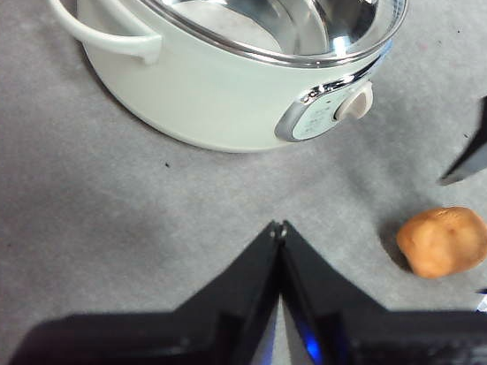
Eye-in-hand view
In the end effector's own frame, reaching the pot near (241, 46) takes a move of 0.023 meters to the left, 0.047 meters up and 0.137 meters forward.
You point straight at the lid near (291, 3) after moving 0.012 meters to the right and 0.071 meters up.
To line the gripper up with the orange-brown potato, it needs to move 0.140 meters to the right.
Counting only the direction the gripper points, the orange-brown potato is ahead of the jaw tips by 0.192 meters.
The approach-axis offset between the TCP and the lid is 0.344 meters.
